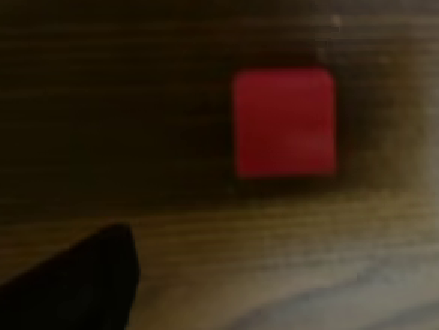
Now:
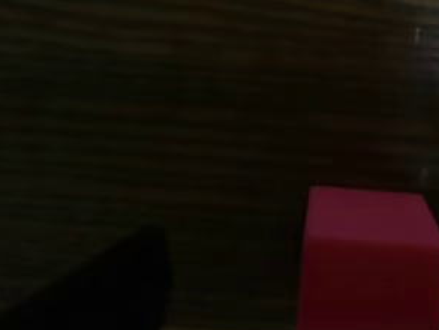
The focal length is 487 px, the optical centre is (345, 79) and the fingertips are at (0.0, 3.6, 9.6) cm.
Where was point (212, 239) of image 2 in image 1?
[173, 118]
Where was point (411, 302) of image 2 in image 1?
[314, 115]
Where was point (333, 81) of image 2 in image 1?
out of view
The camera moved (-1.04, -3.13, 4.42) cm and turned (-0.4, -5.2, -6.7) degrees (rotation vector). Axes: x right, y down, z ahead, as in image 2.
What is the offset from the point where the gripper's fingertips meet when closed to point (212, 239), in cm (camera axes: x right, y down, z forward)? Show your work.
In image 1: (173, 118)
Lens distortion: small
Without the rotation = (173, 118) rotated by (0.4, 5.2, 6.7) degrees = (218, 96)
Disparity in y = 96 - 239 = -143 px
Pixels from centre = 96 - 79 = 17 px
Depth = (focal length * move down - pixels from centre * move ahead) / disparity = (487 * (-3.13) - 17 * 4.42) / (-143) = (-1524.31 - 75.14) / (-143) = -1599.45 / (-143) = 11.2 cm
Right of the camera = (x - centre x) * depth / focal length = (212 - 345) * 11.2 / 487 = -3.1 cm
Down from the camera = (y - centre y) * depth / focal length = (239 - 79) * 11.2 / 487 = 3.7 cm
From the fingertips = (right, down, depth) - fingertips = (-3.1, 3.7, 11.2) - (0.0, 3.6, 9.6) = (-3.1, 0.1, 1.6) cm
Between the fingers? maybe
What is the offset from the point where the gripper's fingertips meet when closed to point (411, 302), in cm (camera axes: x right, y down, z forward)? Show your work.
In image 1: (314, 115)
Lens distortion: small
Without the rotation = (314, 115) rotated by (0.4, 5.2, 6.7) degrees = (354, 110)
Disparity in y = 110 - 302 = -192 px
Pixels from centre = 110 - 79 = 31 px
Depth = (focal length * move down - pixels from centre * move ahead) / disparity = (487 * (-3.13) - 31 * 4.42) / (-192) = (-1524.31 - 137.02) / (-192) = -1661.33 / (-192) = 8.7 cm
Right of the camera = (x - centre x) * depth / focal length = (411 - 345) * 8.7 / 487 = 1.2 cm
Down from the camera = (y - centre y) * depth / focal length = (302 - 79) * 8.7 / 487 = 4.0 cm
From the fingertips = (right, down, depth) - fingertips = (1.2, 4.0, 8.7) - (0.0, 3.6, 9.6) = (1.2, 0.4, -0.9) cm
Between the fingers? yes
